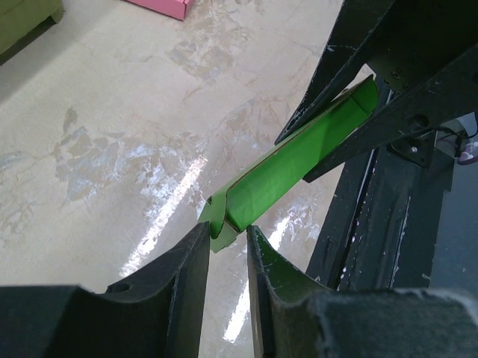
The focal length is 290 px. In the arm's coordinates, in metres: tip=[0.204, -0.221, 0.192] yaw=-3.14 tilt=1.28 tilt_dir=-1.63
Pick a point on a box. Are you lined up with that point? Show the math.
Box: pixel (299, 160)
Where the gripper would land if it went straight down: (227, 229)
Gap right in the picture ~ 0.040 m
Gap up in the picture ~ 0.043 m
Picture right, in the arm's axes = (cos(yaw), sin(yaw)) = (cos(-3.14), sin(-3.14)) = (-1.000, -0.002)
Picture up, in the arm's axes = (-sin(yaw), cos(yaw)) = (0.002, -1.000)
Move = gap right * picture right + gap up * picture up = 0.040 * (-1.000, -0.002) + 0.043 * (0.002, -1.000) = (-0.040, -0.043) m
New position = tip + move = (0.204, -0.221) + (-0.040, -0.043) = (0.164, -0.264) m
Distance to move = sqrt((-0.040)**2 + (-0.043)**2) = 0.059 m
Lined up (within 0.02 m)? 0.059 >= 0.02, so no
